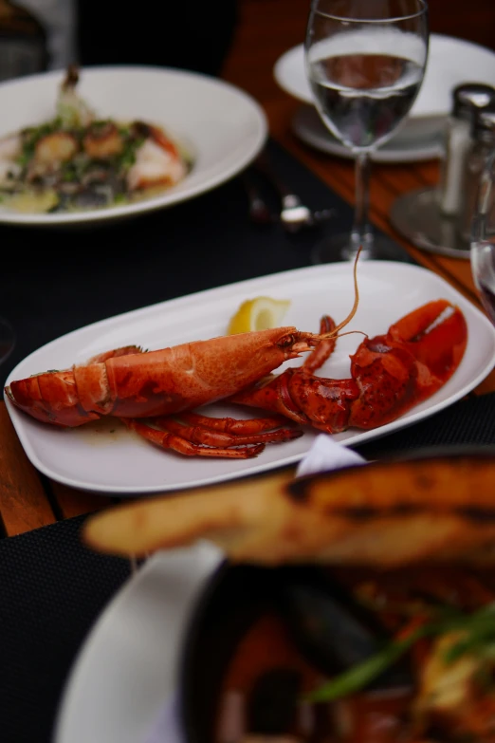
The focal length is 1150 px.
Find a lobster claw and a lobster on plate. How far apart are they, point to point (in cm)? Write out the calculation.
Lobster claw: at (407, 362), depth ~ 72.1 cm
Lobster on plate: at (252, 381), depth ~ 73.9 cm
Gap in the image plane ~ 9.8 cm
Depth gap = 73.9 - 72.1 = 1.8 cm
Total distance = sqrt(gap in the image plane**2 + depth gap**2) = sqrt(9.8**2 + 1.8**2) = 10.0 cm
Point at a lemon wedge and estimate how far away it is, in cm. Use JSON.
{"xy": [258, 315], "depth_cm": 78.3}
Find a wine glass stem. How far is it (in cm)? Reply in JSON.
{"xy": [361, 210], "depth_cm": 88.1}
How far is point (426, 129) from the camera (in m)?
0.997
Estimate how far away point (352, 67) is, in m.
0.832
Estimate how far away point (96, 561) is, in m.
0.643
